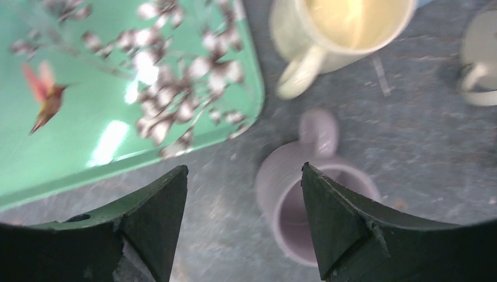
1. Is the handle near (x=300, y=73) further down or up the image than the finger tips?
up
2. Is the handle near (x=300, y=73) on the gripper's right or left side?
right
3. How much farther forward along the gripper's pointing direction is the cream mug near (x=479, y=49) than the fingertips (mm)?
159 mm
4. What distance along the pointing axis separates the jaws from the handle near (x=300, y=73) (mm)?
86 mm
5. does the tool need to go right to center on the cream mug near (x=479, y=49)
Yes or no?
yes
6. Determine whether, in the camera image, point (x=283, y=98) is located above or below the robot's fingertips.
above
